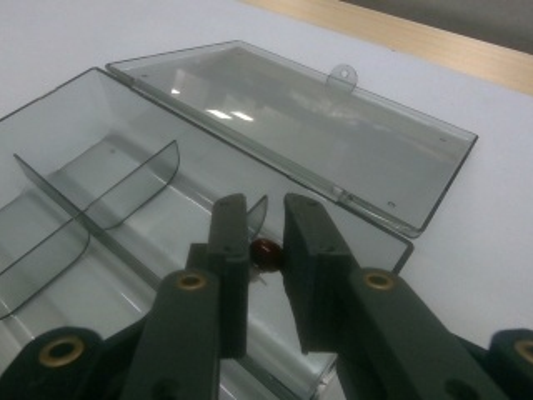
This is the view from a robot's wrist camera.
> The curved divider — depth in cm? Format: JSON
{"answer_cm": 17.7}
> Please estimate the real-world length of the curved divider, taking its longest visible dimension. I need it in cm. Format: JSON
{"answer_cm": 5.5}
